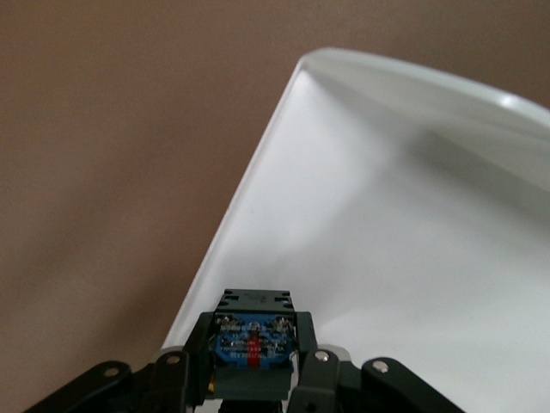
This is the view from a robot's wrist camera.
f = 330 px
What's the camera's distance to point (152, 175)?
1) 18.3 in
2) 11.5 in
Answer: 2) 11.5 in
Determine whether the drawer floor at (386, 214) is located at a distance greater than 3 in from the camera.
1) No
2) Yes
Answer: 2) Yes
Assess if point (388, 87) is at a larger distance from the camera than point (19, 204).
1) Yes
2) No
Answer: 2) No
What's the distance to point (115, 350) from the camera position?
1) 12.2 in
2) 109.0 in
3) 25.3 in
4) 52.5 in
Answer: 1) 12.2 in
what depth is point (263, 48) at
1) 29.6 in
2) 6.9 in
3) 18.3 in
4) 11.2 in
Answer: 4) 11.2 in
